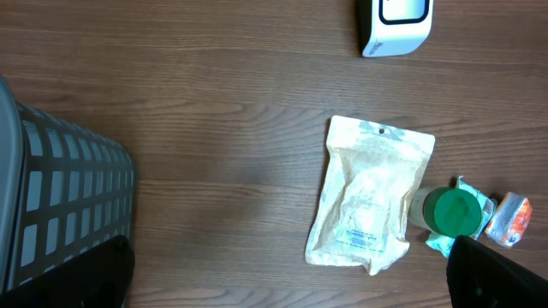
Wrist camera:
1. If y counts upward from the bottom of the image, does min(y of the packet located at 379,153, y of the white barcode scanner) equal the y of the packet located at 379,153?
yes
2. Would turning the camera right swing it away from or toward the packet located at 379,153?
toward
